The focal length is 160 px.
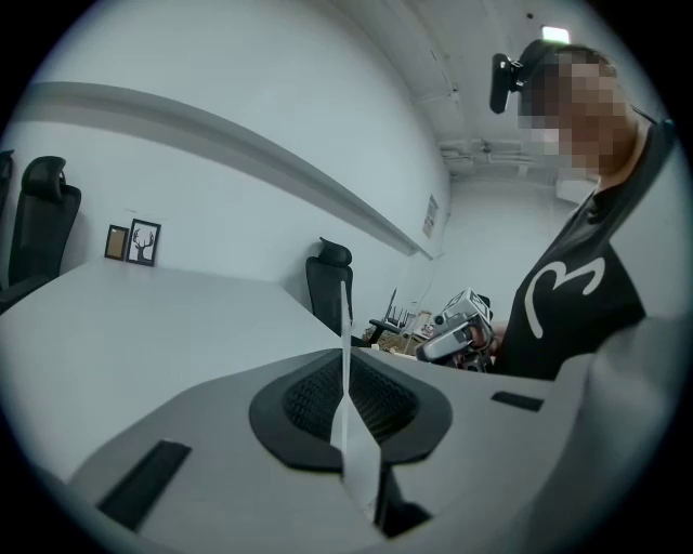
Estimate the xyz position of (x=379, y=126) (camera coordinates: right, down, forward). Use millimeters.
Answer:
(266, -1128, 965)

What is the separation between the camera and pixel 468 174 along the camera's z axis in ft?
6.46

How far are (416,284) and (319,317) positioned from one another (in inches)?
69.86

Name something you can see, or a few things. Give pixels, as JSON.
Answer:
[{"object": "card", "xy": [344, 315]}]

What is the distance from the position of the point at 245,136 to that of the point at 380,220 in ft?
3.64

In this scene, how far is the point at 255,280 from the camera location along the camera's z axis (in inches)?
33.05

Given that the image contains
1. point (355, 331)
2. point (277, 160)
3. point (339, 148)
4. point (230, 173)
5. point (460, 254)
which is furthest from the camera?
point (460, 254)

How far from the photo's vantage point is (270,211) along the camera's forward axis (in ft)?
2.67

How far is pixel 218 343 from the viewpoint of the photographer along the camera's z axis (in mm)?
302

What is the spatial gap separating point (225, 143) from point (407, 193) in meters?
1.45

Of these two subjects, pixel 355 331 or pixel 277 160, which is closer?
pixel 277 160

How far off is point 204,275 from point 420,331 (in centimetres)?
196.7

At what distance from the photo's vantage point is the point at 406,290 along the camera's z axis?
2.15 meters

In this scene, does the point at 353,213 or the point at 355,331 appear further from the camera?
the point at 355,331

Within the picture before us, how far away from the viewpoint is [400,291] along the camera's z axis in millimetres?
2051

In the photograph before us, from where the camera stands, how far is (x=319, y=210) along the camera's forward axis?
3.318 ft

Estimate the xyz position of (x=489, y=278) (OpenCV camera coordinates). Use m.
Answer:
(1.958, 0.050, 1.769)

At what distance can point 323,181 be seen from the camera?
90.7 centimetres
